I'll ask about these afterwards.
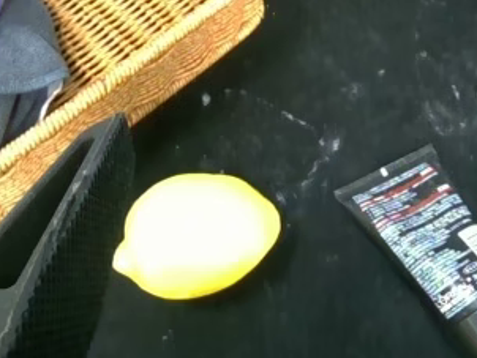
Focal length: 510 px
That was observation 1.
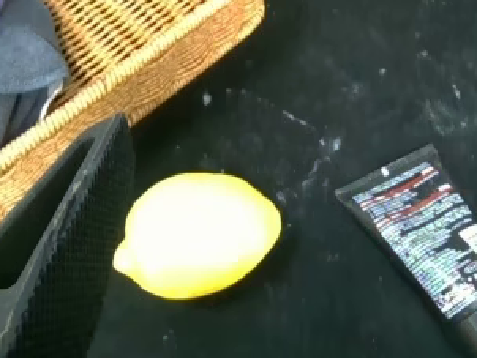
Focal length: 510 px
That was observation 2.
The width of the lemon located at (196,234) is 67 mm.
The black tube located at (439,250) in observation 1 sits 294 mm from the camera.
